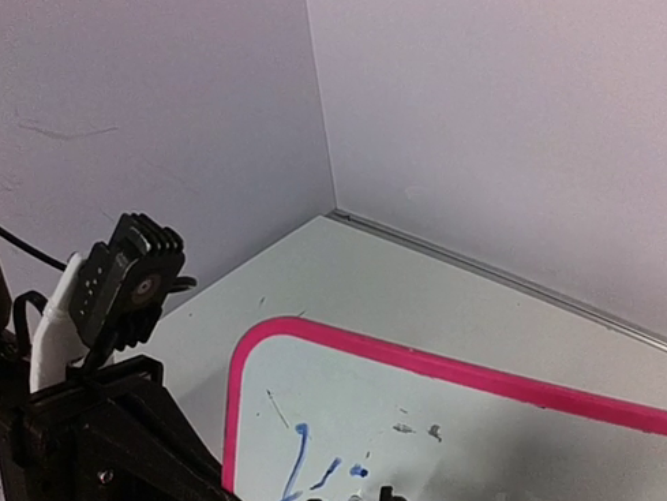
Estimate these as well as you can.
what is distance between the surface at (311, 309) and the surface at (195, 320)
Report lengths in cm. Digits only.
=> 15.6
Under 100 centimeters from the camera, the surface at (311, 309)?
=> Yep.
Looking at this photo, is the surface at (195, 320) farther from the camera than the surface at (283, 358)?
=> Yep.
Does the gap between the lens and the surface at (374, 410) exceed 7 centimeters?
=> Yep.
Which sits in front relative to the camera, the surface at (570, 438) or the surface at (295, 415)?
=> surface at (570, 438)
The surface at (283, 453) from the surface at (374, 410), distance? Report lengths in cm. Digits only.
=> 4.2
